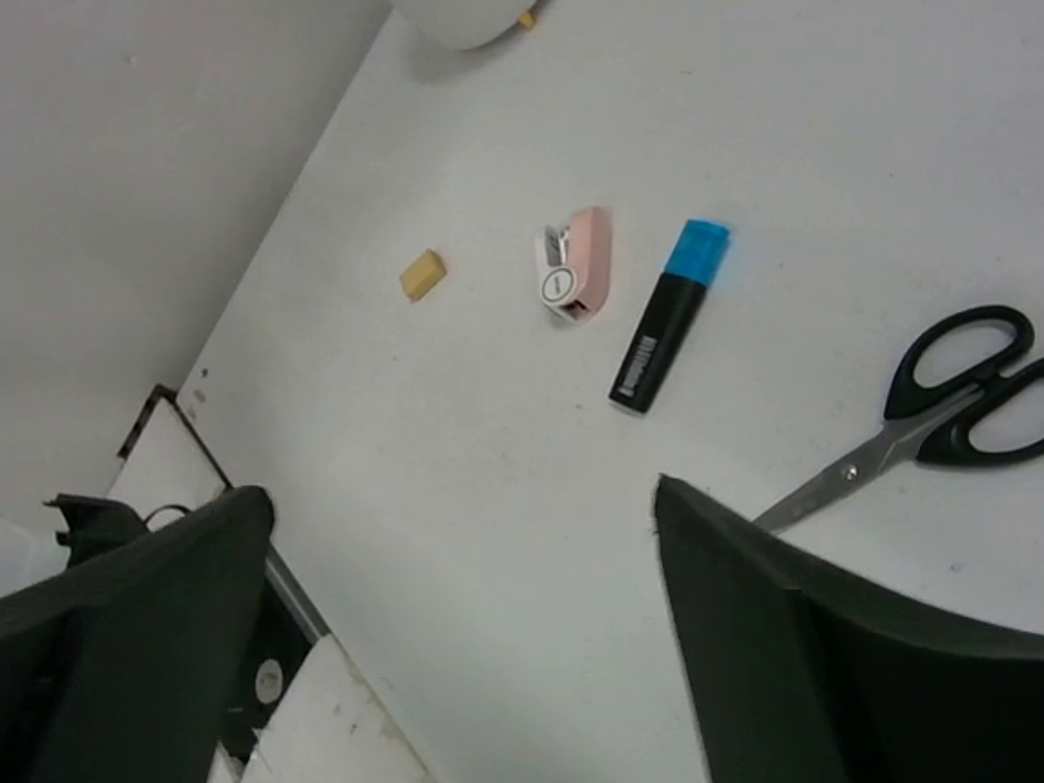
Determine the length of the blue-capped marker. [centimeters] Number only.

10.4

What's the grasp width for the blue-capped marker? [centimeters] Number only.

2.4

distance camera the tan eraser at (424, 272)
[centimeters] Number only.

52.1

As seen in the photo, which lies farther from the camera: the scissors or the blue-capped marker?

blue-capped marker

